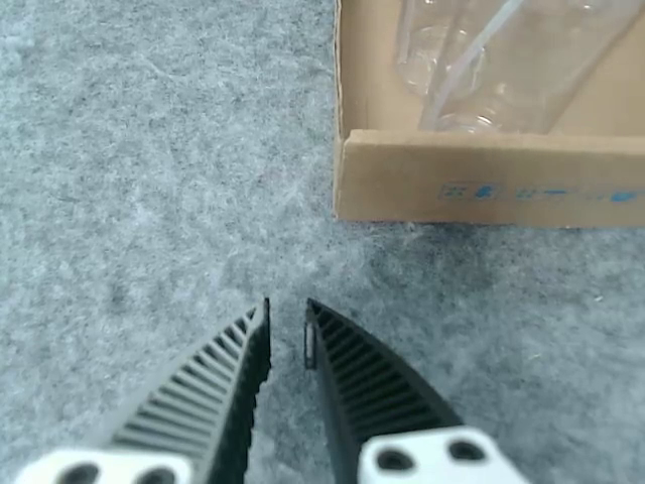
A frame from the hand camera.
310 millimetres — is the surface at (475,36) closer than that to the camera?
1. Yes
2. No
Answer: 1. Yes
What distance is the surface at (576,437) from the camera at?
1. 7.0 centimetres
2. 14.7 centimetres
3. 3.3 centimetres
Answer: 2. 14.7 centimetres
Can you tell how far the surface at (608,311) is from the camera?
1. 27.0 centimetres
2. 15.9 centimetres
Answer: 2. 15.9 centimetres
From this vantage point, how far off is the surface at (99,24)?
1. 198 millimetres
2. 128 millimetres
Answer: 1. 198 millimetres
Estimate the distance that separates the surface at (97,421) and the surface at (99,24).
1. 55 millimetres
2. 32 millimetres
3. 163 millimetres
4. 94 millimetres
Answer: 3. 163 millimetres
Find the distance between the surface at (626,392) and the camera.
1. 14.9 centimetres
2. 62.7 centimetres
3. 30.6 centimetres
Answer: 1. 14.9 centimetres
